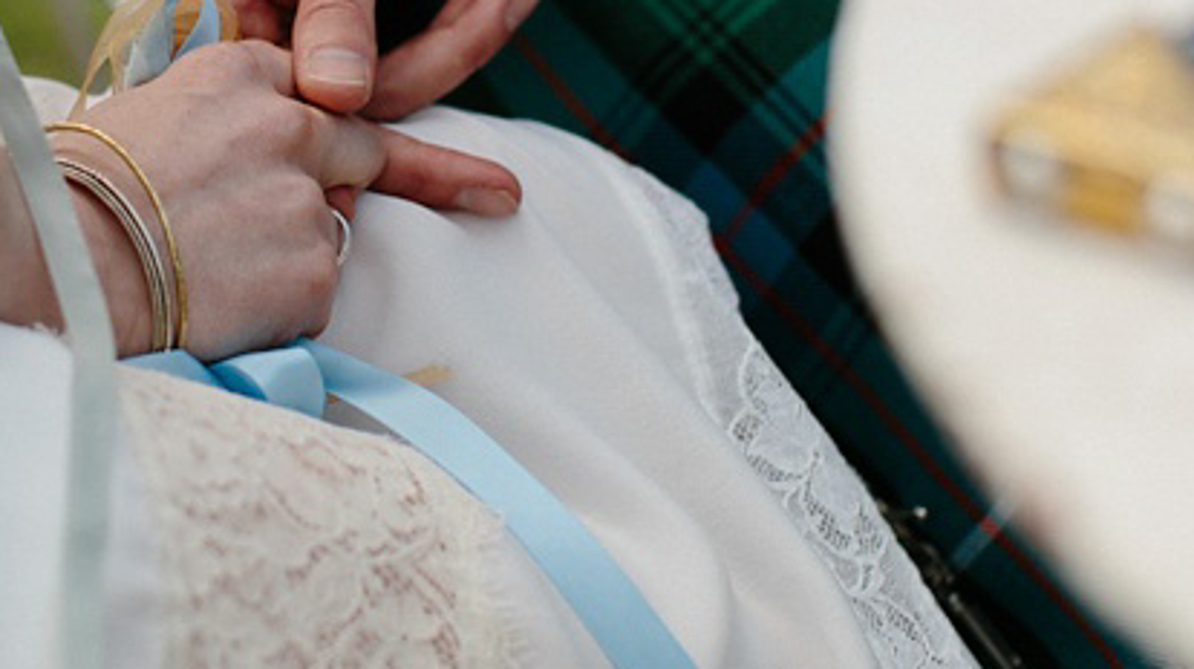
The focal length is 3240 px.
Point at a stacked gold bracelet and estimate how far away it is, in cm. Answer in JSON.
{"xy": [134, 229], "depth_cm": 78.1}
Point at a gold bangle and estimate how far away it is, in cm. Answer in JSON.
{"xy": [157, 214], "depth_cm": 78.6}
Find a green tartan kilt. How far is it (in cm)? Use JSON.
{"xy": [733, 116], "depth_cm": 101.1}
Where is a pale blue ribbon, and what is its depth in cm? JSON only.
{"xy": [4, 105], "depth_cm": 67.9}
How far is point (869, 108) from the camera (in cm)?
68.1
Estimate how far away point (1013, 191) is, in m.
0.65
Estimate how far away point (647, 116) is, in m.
1.04
